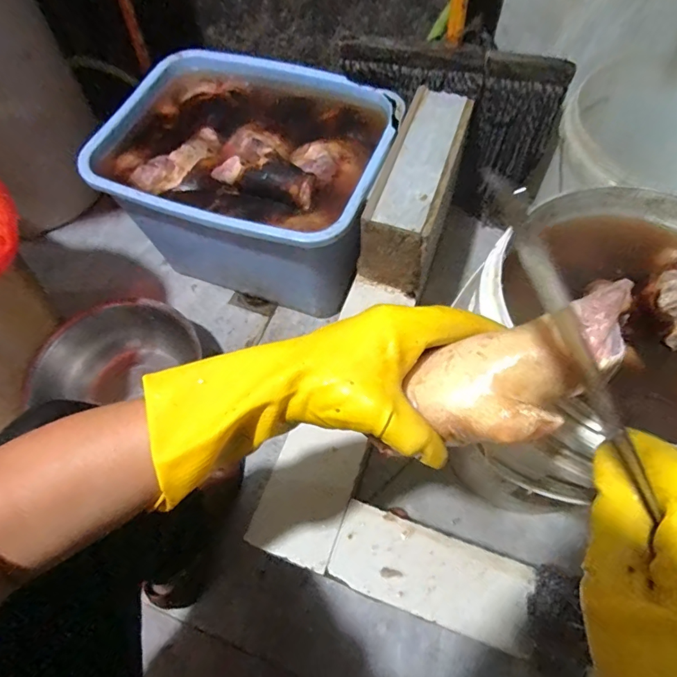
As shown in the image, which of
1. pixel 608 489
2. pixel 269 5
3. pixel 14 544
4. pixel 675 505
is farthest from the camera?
pixel 269 5

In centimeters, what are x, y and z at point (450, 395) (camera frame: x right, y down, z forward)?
(6.6, 3.3, 26.1)

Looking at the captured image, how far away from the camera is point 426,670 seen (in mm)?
660

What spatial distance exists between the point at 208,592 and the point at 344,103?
0.887 metres

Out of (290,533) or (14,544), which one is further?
(290,533)

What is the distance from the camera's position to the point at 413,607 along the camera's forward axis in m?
0.489

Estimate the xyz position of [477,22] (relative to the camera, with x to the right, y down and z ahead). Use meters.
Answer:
(0.250, -0.569, 0.795)

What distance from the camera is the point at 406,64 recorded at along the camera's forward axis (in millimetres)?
746

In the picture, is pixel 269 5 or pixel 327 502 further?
pixel 269 5

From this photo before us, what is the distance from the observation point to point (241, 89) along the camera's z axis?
0.856 meters

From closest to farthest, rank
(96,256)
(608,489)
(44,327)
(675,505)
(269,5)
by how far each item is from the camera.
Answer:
(675,505) → (608,489) → (44,327) → (269,5) → (96,256)

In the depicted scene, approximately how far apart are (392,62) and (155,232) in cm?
53.8

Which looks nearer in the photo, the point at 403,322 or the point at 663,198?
the point at 403,322

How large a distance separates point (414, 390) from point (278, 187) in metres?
0.521

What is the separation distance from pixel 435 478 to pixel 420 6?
847mm

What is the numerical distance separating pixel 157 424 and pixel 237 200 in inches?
20.92

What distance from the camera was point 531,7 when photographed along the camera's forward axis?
745mm

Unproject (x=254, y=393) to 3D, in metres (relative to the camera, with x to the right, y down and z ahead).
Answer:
(-0.049, 0.032, 0.259)

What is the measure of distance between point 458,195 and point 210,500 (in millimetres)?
759

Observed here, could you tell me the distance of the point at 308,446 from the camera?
567mm

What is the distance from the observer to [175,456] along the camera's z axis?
0.840ft

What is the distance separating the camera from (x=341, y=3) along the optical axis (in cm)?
86.4

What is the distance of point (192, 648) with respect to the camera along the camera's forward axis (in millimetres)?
684
